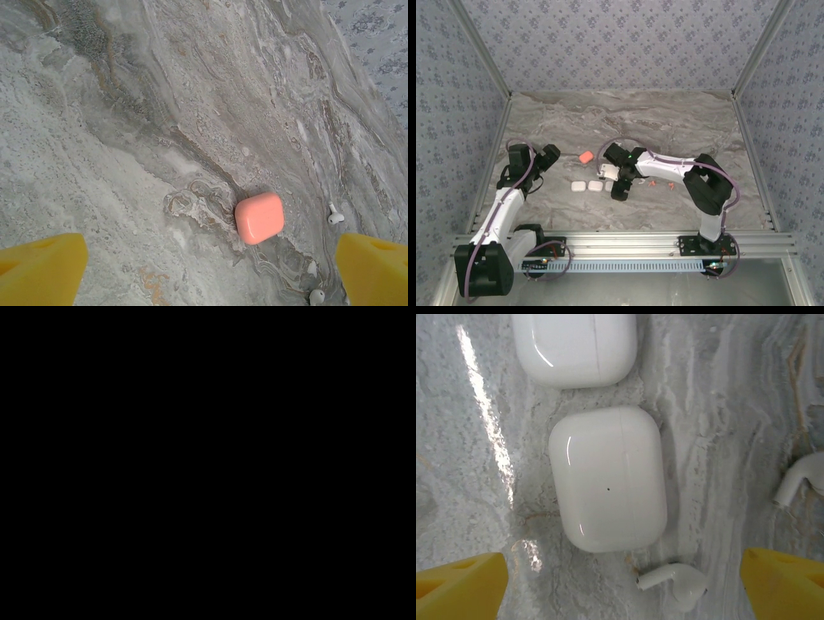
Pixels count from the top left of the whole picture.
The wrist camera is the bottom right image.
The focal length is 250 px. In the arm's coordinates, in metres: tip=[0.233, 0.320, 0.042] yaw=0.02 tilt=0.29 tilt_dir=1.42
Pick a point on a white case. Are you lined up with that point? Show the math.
White case: pixel (607, 477)
Going straight down, the gripper lands at: (622, 551)
Offset right in the image ≈ -0.005 m
Offset up in the image ≈ 0.031 m
Image right, in the arm's axes = (cos(yaw), sin(yaw)) = (cos(0.02), sin(0.02)) = (1.000, 0.020)
Image up, in the arm's axes = (-sin(yaw), cos(yaw)) = (-0.020, 1.000)
Move = offset right · image right + offset up · image up = -0.005 · (1.000, 0.020) + 0.031 · (-0.020, 1.000) = (-0.006, 0.031) m
Goal = tip + move = (0.233, 0.320) + (-0.006, 0.031) = (0.227, 0.351) m
Distance to move = √((-0.006)² + 0.031²) = 0.032 m
Lined up (within 0.02 m)? 0.032 ≥ 0.02, so no
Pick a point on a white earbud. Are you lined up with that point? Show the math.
White earbud: pixel (676, 581)
Going straight down, the gripper lands at: (622, 551)
Offset right in the image ≈ 0.027 m
Offset up in the image ≈ -0.023 m
Image right, in the arm's axes = (cos(yaw), sin(yaw)) = (cos(0.02), sin(0.02)) = (1.000, 0.020)
Image up, in the arm's axes = (-sin(yaw), cos(yaw)) = (-0.020, 1.000)
Move = offset right · image right + offset up · image up = 0.027 · (1.000, 0.020) + (-0.023) · (-0.020, 1.000) = (0.027, -0.022) m
Goal = tip + move = (0.233, 0.320) + (0.027, -0.022) = (0.260, 0.298) m
Distance to move = √(0.027² + (-0.022)²) = 0.035 m
Lined up (within 0.02 m)? 0.035 ≥ 0.02, so no
